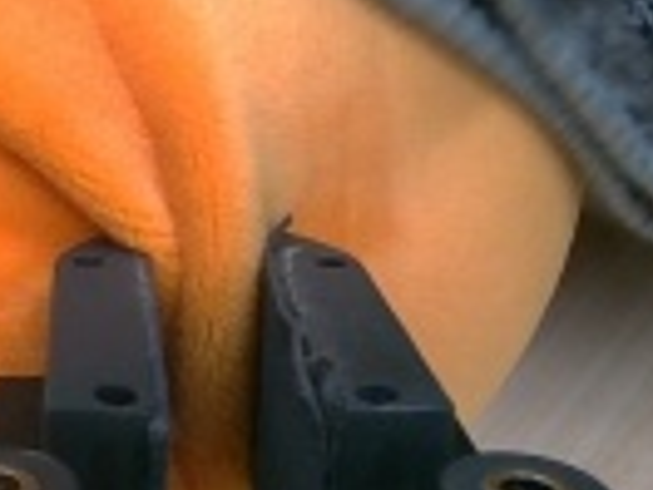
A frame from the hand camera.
How far would I have to move to get from the orange plush toy located at (2, 101) to the spot at pixel (111, 408) in a straight line?
31mm

Depth comparison between the spot at pixel (521, 249) and the orange plush toy located at (2, 101): which is farther?
The spot at pixel (521, 249)

Range to the spot at pixel (254, 413)?
98mm

What's the range from the camera to the spot at pixel (111, 408)?
74mm

Checking: how far is the spot at pixel (175, 220) from my camera right now?
93mm

